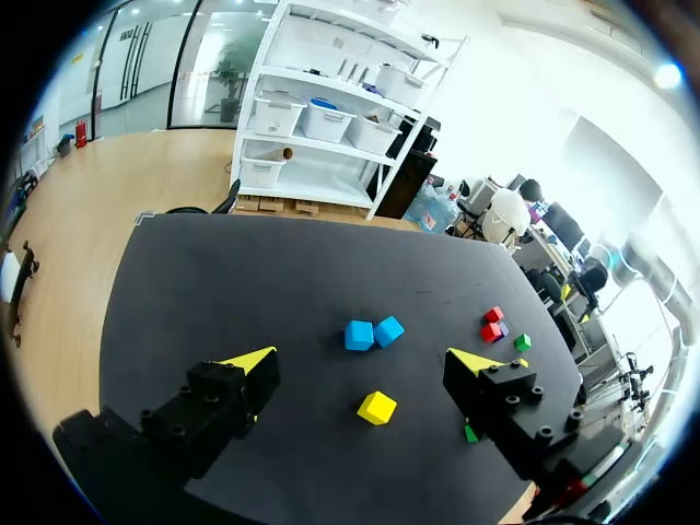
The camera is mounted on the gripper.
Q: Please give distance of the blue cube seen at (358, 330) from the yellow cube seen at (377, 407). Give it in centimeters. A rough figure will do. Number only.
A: 10
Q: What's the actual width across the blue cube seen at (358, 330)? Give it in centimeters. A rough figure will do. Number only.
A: 4
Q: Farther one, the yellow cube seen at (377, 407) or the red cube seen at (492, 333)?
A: red cube
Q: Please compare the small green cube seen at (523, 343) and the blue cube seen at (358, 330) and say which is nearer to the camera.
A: blue cube
